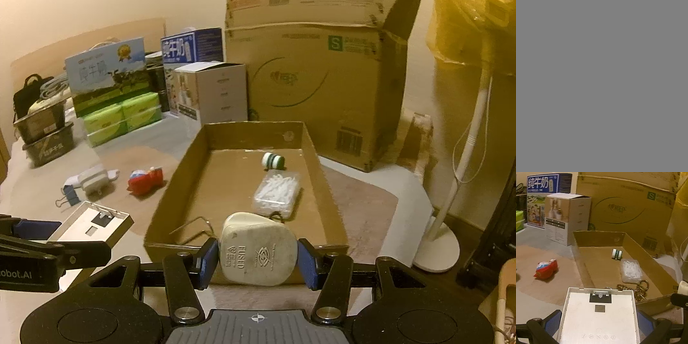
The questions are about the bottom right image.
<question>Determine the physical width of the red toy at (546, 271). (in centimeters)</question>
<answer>I'd estimate 4.5 centimeters.</answer>
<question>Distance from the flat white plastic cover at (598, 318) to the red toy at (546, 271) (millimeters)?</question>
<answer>231 millimeters or so.</answer>
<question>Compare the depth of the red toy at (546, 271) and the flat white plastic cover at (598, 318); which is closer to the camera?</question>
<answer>The flat white plastic cover, I think.</answer>
